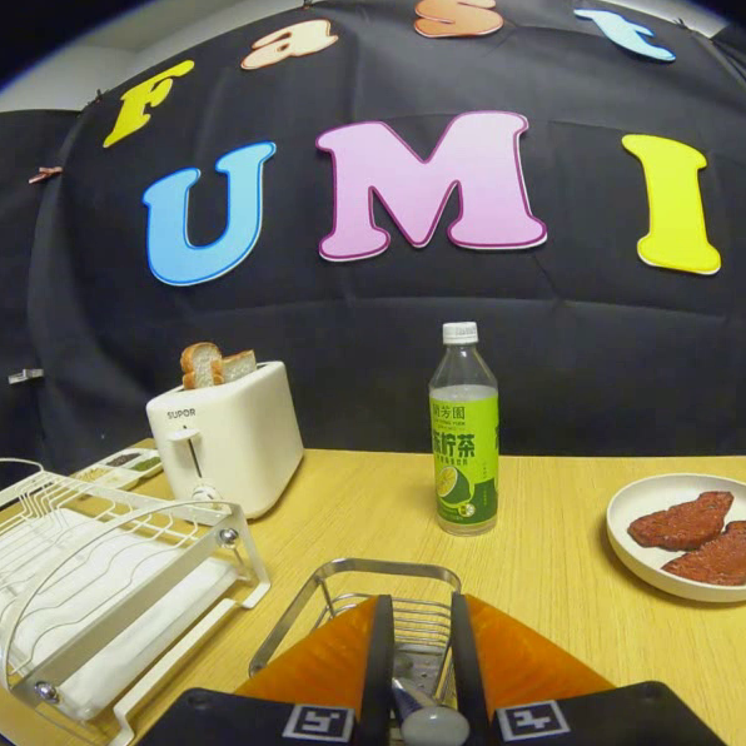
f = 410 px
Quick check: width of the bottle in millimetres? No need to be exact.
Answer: 57
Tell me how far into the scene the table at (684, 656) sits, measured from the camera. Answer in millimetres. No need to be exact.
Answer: 189
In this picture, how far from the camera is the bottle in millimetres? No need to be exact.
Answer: 331
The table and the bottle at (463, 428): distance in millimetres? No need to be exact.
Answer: 263
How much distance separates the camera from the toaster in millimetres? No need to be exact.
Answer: 368
